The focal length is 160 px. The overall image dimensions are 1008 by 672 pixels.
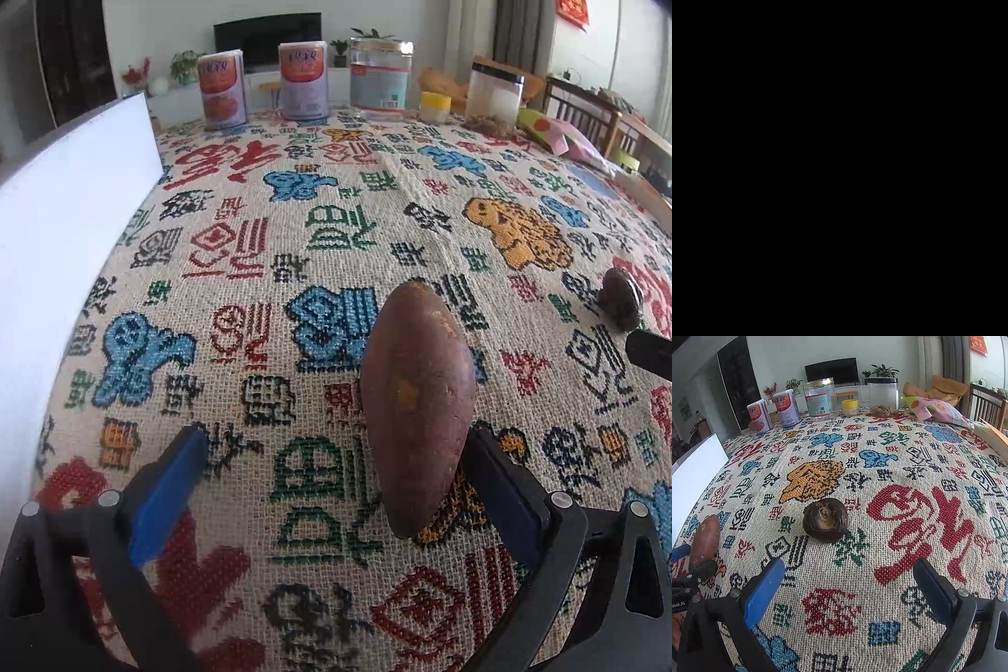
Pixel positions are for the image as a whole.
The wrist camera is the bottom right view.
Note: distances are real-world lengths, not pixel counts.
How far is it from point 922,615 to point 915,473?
0.548ft

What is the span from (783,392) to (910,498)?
0.446 meters

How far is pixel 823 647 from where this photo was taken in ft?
0.272

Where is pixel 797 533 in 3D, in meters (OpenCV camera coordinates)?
(-0.045, 0.031, 0.162)

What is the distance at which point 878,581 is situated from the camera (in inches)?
4.55

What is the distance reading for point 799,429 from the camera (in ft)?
1.313

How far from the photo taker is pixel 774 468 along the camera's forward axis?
0.261 m

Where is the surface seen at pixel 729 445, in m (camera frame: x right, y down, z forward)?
(-0.450, -0.243, 0.502)

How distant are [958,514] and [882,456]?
143mm

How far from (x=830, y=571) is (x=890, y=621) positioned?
0.066m

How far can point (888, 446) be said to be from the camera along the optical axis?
25.9 cm

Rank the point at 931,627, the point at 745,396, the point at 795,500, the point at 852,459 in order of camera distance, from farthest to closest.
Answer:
1. the point at 745,396
2. the point at 852,459
3. the point at 795,500
4. the point at 931,627

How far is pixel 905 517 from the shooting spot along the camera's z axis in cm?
15.3

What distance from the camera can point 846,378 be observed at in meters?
2.046

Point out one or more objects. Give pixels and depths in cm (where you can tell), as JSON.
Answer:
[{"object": "dark round fruit", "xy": [825, 520], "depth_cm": 13.9}, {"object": "book", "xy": [1005, 449]}, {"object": "snack bag", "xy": [933, 410], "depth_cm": 30.6}]

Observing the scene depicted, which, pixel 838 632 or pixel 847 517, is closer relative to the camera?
pixel 838 632

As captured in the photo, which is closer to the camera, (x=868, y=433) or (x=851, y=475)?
(x=851, y=475)

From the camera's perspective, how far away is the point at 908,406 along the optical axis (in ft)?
1.211
